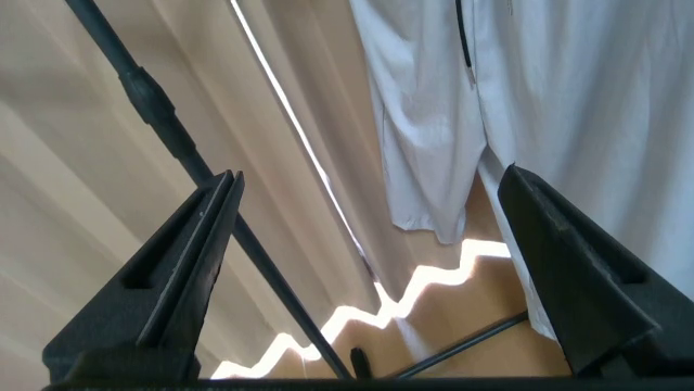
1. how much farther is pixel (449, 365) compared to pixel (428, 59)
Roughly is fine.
34 cm
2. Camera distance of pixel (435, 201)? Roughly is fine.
63 cm
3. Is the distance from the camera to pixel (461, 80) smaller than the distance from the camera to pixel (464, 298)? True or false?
true
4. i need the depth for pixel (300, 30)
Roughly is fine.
53 cm
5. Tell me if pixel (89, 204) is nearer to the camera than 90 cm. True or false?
true
